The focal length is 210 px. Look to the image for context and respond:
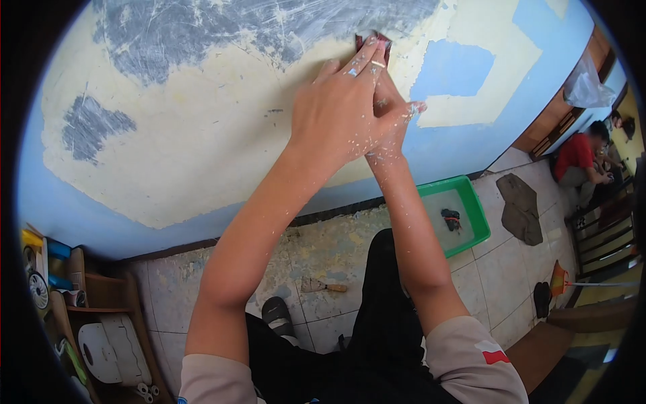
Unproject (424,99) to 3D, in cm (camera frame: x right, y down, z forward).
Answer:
(17.1, -20.0, 33.4)

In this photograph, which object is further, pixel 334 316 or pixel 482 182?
pixel 482 182

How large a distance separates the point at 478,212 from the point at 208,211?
42.13 inches

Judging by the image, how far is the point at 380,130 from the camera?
0.665 ft

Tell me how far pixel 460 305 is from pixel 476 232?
730 millimetres

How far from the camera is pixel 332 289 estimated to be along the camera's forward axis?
74.2cm

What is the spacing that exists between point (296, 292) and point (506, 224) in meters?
1.175

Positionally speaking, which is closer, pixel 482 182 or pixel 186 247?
pixel 186 247

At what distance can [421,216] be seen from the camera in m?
0.298

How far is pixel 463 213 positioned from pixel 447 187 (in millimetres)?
153

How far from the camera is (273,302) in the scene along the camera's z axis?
2.285 ft

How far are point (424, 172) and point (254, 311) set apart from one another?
0.836 metres

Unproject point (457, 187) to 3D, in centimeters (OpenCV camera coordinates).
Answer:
(61.5, -8.0, 91.0)

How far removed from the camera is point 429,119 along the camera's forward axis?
40.6cm

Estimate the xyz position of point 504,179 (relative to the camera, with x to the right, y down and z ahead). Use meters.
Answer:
(1.103, -0.154, 0.998)

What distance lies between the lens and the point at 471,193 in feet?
2.729

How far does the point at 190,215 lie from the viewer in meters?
0.505

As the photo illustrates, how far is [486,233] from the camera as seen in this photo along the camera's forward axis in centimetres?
73.9

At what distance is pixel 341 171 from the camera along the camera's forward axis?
0.547 meters

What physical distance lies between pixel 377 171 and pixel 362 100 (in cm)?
11.6
